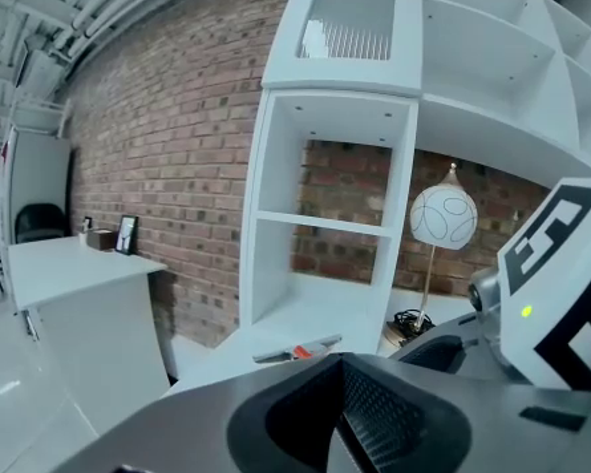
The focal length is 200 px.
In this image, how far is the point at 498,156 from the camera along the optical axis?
338 millimetres

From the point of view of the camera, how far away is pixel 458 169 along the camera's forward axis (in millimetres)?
498

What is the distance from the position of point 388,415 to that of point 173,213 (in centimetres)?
100.4

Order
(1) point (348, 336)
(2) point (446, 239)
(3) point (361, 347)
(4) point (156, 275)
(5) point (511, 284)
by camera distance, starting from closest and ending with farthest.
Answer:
(5) point (511, 284), (2) point (446, 239), (3) point (361, 347), (1) point (348, 336), (4) point (156, 275)

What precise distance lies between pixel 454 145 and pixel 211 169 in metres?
0.820

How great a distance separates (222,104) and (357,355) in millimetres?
951

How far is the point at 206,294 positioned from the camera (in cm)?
83.5

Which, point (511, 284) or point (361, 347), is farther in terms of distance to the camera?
point (361, 347)

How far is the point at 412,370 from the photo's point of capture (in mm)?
69

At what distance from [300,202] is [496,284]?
624mm

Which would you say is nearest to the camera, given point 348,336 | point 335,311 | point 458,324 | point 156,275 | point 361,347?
point 458,324

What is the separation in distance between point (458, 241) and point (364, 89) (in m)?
0.320

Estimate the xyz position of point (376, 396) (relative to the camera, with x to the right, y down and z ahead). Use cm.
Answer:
(3.1, 6.6, 6.3)

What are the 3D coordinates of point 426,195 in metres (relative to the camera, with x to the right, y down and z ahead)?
(0.234, -0.079, 0.312)

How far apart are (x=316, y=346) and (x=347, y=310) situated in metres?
0.231

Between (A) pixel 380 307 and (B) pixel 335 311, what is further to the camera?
(B) pixel 335 311

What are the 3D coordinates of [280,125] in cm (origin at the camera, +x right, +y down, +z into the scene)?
(-3.6, -23.2, 40.2)

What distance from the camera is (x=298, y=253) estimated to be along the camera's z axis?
2.254 feet

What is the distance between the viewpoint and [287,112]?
412 millimetres

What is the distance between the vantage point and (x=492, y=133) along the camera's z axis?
27.3 centimetres

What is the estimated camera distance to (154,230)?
0.908 metres

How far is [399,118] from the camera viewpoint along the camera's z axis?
0.342m
